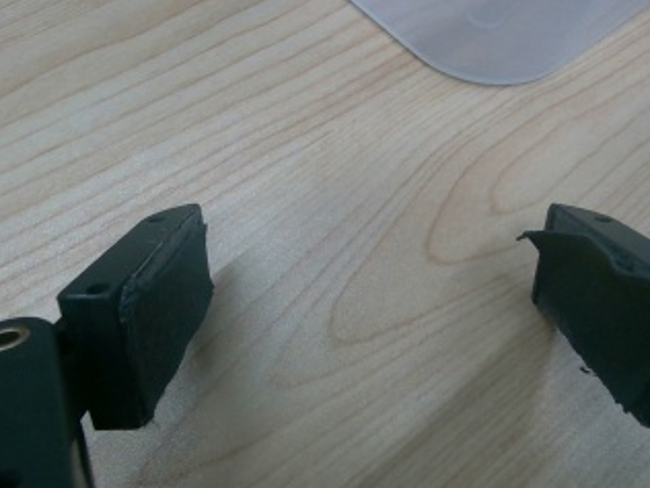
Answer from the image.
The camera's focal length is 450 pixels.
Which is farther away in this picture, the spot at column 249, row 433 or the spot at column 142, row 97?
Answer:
The spot at column 142, row 97.
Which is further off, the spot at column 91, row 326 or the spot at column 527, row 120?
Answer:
The spot at column 527, row 120.
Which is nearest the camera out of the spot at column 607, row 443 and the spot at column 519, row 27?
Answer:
The spot at column 607, row 443.
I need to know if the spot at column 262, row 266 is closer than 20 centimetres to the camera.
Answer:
Yes.
